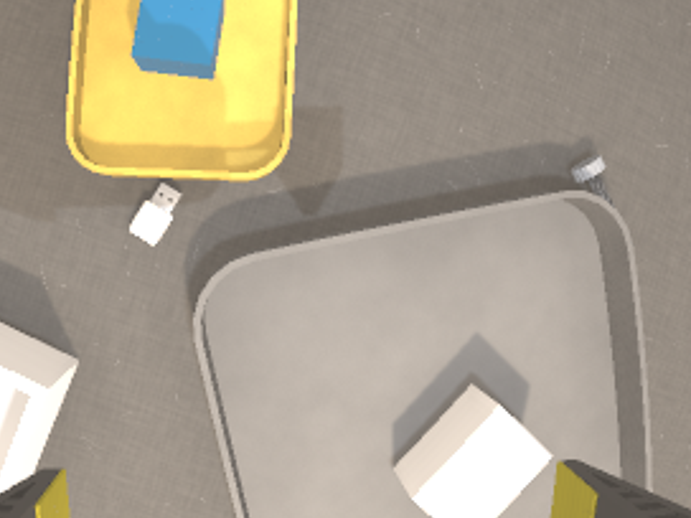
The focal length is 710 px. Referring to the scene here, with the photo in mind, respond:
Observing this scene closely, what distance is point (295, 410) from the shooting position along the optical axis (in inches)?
14.70

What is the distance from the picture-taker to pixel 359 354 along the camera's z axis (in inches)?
14.82

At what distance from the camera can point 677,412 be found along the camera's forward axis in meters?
0.413

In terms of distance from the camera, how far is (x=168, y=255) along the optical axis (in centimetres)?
36.1

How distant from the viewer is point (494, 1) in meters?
0.379

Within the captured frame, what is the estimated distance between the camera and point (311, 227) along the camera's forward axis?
37.2 cm

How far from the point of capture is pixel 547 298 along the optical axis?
391 mm

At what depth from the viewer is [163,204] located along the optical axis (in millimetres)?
353

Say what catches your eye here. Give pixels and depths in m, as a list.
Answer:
- bolt (590, 179): 0.381 m
- tray (374, 387): 0.379 m
- plug (156, 214): 0.351 m
- cube (179, 29): 0.315 m
- block (471, 465): 0.341 m
